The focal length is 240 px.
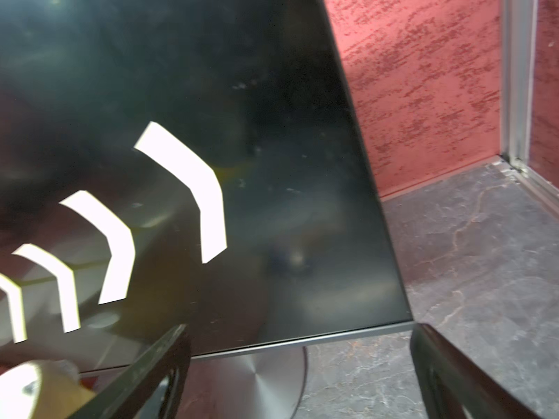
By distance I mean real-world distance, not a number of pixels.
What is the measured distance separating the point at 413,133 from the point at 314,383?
492mm

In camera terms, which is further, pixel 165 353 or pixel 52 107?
pixel 52 107

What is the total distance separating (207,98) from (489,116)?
0.596m

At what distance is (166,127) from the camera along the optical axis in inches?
4.68

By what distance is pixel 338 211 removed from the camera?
0.460ft

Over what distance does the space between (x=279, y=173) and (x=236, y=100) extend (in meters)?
0.040

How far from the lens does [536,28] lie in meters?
0.336

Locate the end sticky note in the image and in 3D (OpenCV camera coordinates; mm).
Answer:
[198,196], at (-47, -7, 144)

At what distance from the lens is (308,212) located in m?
0.143

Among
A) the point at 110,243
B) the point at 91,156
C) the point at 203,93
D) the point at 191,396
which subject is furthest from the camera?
the point at 191,396

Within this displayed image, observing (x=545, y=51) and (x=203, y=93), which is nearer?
(x=203, y=93)

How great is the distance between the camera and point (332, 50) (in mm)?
90

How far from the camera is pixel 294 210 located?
14.3 centimetres

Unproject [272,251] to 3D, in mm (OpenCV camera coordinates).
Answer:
(-4, 28, 170)

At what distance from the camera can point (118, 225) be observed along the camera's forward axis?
0.167 meters

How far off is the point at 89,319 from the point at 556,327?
0.549 m

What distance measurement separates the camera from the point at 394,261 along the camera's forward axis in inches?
6.48

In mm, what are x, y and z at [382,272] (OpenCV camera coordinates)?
(78, 44, 173)
